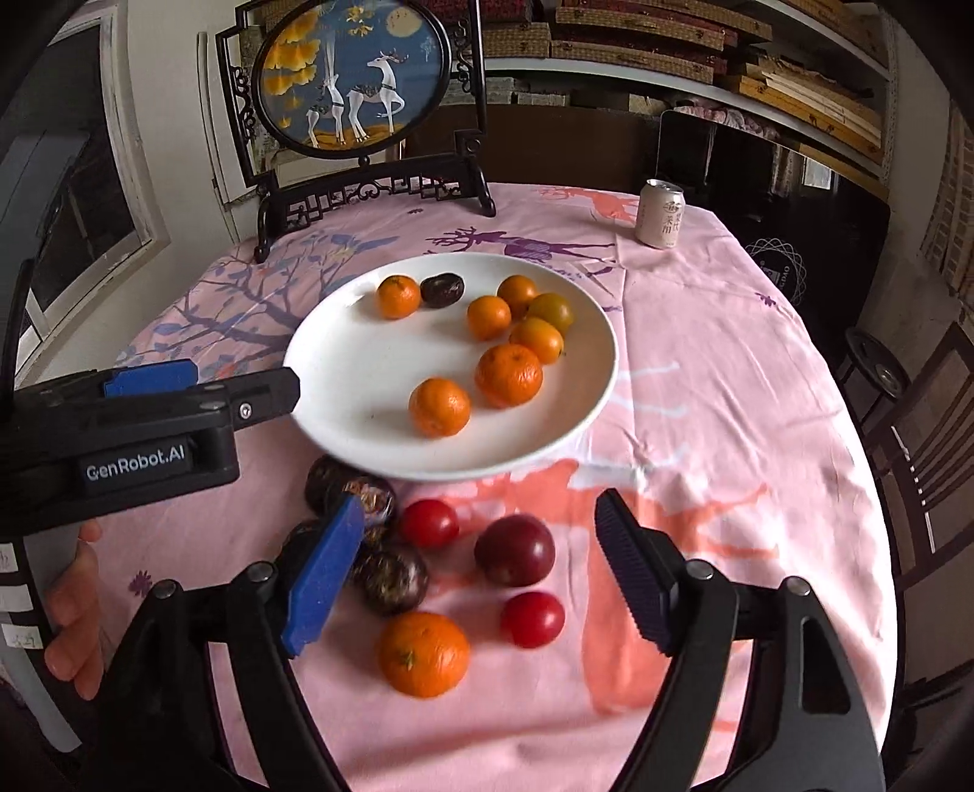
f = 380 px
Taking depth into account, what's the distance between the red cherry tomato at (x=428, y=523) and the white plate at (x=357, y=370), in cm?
15.4 cm
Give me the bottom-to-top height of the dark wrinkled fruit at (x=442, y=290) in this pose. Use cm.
2.8 cm
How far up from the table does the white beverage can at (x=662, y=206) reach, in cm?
7.9 cm
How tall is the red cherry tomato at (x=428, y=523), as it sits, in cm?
2.3 cm
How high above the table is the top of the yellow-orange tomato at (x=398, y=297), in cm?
4.1 cm
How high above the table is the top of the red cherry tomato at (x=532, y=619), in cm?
2.4 cm
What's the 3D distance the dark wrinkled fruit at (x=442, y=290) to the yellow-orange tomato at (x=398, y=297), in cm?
4.1 cm
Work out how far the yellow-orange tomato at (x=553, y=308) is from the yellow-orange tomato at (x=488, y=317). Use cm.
5.1 cm
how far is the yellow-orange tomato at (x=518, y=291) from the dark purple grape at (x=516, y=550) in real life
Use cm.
21.4 cm
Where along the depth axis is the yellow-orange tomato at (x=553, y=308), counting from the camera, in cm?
28.5 cm
